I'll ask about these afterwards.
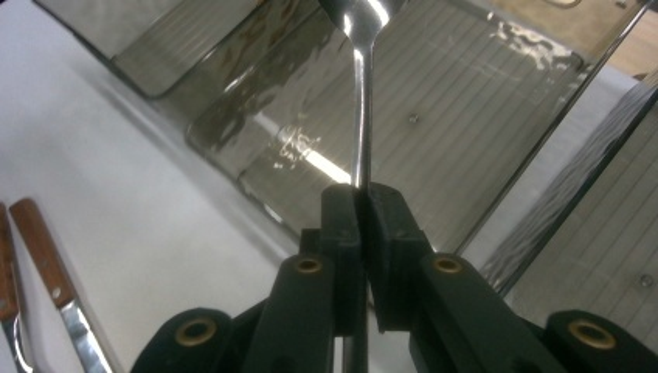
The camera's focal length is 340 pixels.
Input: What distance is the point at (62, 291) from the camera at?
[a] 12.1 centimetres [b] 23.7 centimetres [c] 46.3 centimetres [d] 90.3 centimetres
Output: b
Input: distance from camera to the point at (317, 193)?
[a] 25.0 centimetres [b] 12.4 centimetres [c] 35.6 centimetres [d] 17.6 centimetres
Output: a
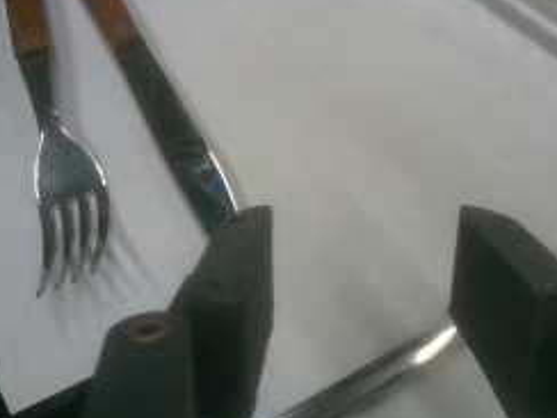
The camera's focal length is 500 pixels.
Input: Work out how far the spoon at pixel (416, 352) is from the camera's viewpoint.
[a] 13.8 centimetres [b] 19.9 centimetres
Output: a
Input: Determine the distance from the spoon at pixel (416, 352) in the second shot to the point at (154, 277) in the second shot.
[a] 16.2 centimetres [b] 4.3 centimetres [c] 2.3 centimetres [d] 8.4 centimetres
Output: d
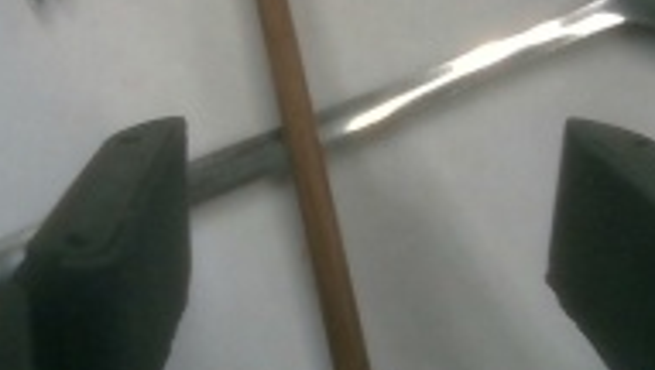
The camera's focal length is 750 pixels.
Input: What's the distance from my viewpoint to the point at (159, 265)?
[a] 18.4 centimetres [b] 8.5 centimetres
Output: b
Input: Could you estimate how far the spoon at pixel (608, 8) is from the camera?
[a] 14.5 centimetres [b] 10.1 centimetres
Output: a
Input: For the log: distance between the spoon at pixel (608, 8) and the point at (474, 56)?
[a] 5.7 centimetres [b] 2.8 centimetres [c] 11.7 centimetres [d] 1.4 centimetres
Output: b
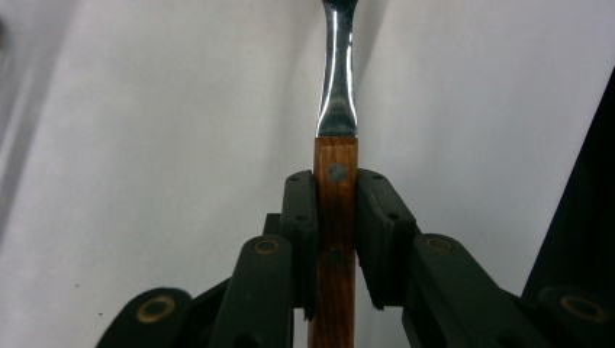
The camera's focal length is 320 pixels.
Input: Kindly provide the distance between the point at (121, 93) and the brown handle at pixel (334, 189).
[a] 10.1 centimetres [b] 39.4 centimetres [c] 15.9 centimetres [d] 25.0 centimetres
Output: a
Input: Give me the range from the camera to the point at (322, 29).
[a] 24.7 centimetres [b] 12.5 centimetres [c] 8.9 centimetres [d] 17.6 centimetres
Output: b
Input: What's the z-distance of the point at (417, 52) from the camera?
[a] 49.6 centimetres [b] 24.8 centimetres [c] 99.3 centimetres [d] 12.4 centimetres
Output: d
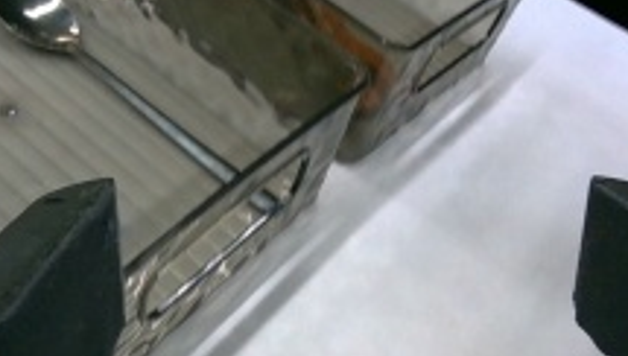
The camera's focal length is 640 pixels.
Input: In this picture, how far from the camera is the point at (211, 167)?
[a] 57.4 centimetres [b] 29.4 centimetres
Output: b
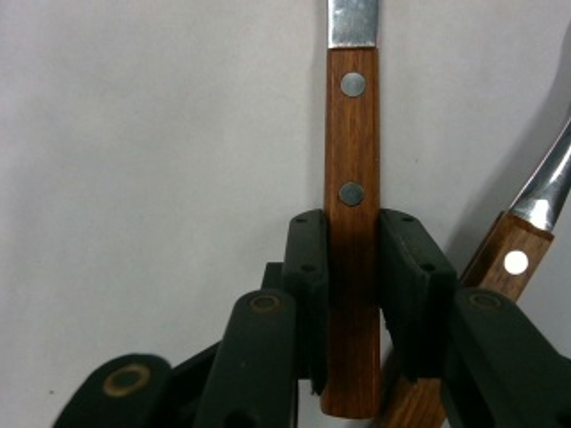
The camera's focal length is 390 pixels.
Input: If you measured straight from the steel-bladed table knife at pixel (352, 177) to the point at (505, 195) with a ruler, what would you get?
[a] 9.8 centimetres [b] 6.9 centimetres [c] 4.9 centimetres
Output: c
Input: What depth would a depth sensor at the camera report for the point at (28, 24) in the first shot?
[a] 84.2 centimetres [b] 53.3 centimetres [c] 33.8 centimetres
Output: c
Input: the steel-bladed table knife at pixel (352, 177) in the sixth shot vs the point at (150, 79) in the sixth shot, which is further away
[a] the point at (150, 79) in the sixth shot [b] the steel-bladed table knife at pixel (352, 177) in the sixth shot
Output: a
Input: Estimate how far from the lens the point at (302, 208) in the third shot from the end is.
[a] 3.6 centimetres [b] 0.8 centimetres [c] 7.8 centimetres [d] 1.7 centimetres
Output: c
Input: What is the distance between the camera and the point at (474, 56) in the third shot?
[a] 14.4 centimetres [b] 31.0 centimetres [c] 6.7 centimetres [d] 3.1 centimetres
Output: a
